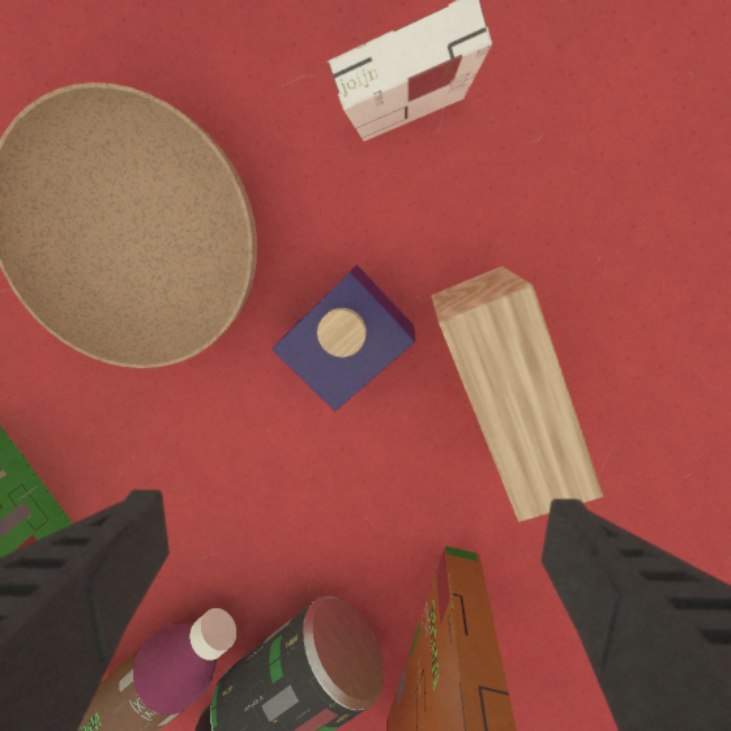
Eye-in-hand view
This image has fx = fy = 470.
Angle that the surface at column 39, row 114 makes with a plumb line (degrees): 6
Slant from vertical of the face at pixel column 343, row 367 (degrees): 90
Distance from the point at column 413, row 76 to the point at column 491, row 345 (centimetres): 11.2
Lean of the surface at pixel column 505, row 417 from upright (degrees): 90
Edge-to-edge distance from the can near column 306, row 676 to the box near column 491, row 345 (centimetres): 16.0
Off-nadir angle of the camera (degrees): 19
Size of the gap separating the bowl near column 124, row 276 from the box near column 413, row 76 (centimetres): 6.3
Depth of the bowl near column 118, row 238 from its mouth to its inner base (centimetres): 3.1
